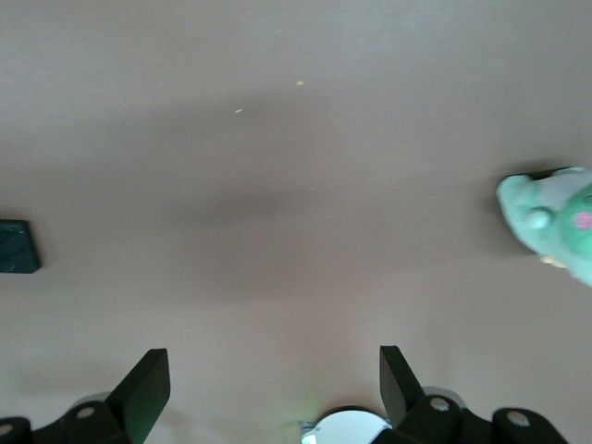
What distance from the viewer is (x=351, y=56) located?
1.345 feet

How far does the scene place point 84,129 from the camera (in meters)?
0.459

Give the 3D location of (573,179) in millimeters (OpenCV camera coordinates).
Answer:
(295, -47, 380)

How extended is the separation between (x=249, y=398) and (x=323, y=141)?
19.10 inches

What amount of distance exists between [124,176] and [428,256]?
439 mm

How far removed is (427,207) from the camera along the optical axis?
1.585ft

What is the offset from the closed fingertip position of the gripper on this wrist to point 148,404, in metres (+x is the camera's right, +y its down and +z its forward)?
(-0.044, 0.006, -0.035)

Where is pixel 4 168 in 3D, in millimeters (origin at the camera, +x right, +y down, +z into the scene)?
(-403, -75, 485)

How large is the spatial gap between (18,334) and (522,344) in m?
0.844

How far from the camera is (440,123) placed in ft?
1.432

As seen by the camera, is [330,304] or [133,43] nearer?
[133,43]

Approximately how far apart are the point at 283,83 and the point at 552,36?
0.995 feet

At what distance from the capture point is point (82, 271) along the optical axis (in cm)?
55.1

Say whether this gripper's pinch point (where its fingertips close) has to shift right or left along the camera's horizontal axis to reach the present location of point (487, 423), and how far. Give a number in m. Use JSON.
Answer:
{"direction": "right", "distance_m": 0.066}

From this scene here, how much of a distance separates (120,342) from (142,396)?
1.850 feet

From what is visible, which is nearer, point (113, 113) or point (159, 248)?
point (113, 113)

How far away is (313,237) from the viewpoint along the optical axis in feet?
1.671

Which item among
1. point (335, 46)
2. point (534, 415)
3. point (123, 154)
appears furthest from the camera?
point (123, 154)

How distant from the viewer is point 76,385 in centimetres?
65.8

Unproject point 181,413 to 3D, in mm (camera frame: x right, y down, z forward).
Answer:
(-222, 362, 678)

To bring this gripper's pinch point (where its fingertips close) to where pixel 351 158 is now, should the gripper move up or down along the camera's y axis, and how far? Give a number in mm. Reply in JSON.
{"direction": "up", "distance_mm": 143}

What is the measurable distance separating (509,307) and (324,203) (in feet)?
1.093

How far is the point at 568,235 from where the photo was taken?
1.165 ft

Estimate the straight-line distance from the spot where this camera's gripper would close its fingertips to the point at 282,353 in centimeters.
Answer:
46.9

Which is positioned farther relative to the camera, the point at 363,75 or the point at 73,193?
the point at 73,193

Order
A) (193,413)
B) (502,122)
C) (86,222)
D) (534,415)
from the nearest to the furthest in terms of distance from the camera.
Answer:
(534,415) < (502,122) < (86,222) < (193,413)

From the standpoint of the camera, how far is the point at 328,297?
55.1cm
